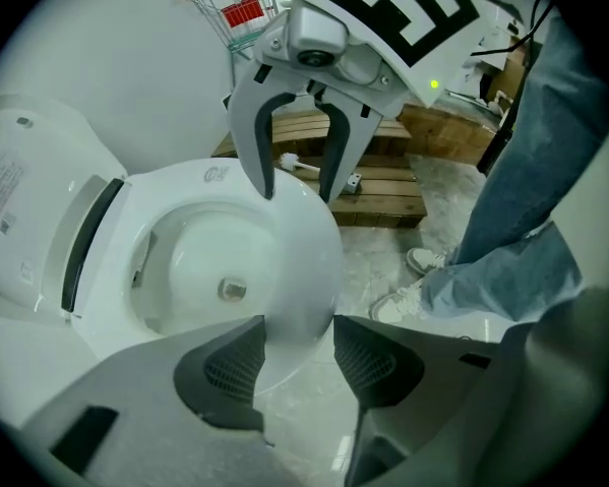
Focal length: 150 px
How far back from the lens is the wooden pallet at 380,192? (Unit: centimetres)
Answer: Approximately 55.4 centimeters.
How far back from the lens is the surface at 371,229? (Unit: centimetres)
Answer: Approximately 61.1 centimeters.
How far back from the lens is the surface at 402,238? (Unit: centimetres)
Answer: Approximately 57.7 centimeters.
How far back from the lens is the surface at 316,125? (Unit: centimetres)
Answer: Approximately 64.6 centimeters.
